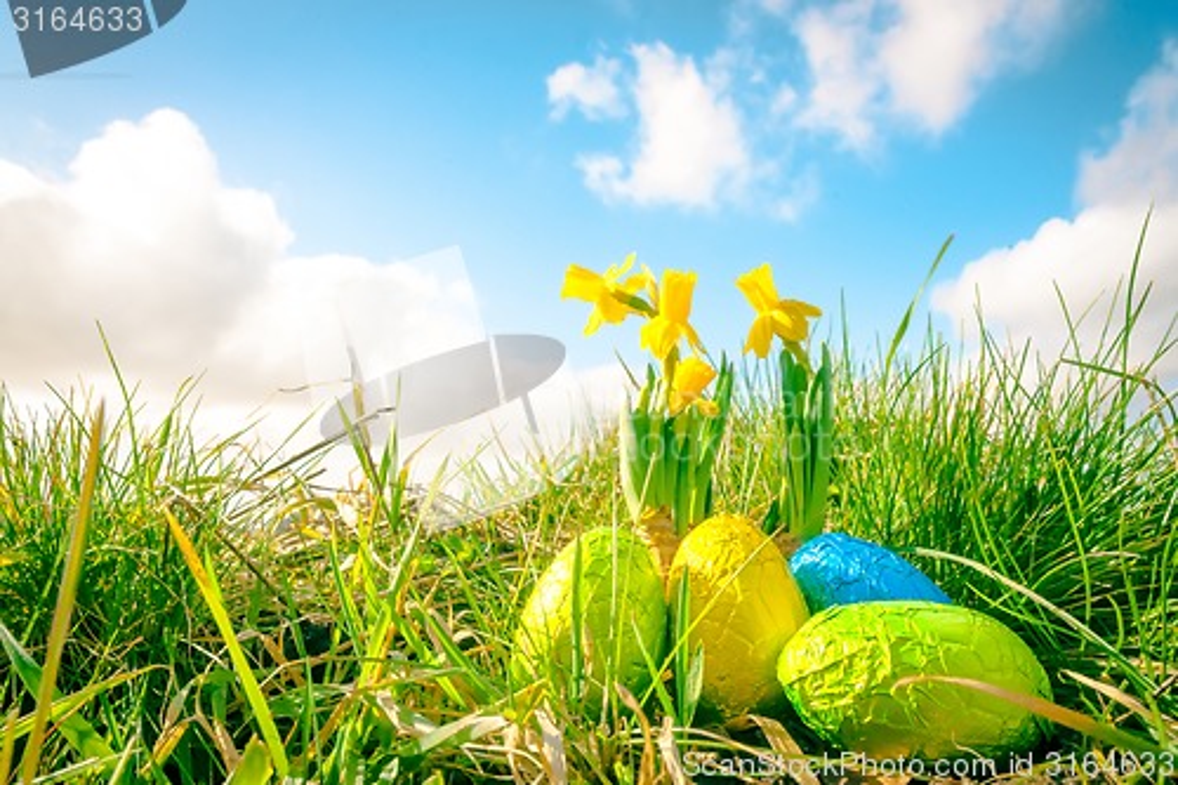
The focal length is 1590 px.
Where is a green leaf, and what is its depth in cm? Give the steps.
Pixel: (232, 644)
Endpoints: (166, 508), (286, 774)
Size in the image = √((286 - 166)² + (774 - 508)²) = 292 px
Physical size ≈ 6.3 cm
Depth = focal length × physical size / size in the image = 1590 × 6.3 / 292 = 34.3 cm
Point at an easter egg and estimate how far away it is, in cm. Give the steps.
Pixel: (912, 710)
Endpoints: (778, 663), (1049, 698)
Size in the image = √((1049 - 778)² + (698 - 663)²) = 273 px
Physical size ≈ 6.7 cm
Depth = focal length × physical size / size in the image = 1590 × 6.7 / 273 = 39.0 cm
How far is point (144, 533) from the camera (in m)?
0.463
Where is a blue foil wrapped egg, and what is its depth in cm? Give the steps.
Pixel: (856, 574)
Endpoints: (790, 564), (948, 597)
Size in the image = √((948 - 790)² + (597 - 564)²) = 161 px
Physical size ≈ 4.5 cm
Depth = focal length × physical size / size in the image = 1590 × 4.5 / 161 = 44.4 cm
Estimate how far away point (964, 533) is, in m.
0.514
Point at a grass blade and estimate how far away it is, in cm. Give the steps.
Pixel: (64, 602)
Endpoints: (27, 781), (102, 409)
Size in the image = √((102 - 27)² + (781 - 409)²) = 379 px
Physical size ≈ 6.3 cm
Depth = focal length × physical size / size in the image = 1590 × 6.3 / 379 = 26.4 cm
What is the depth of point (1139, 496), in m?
0.533
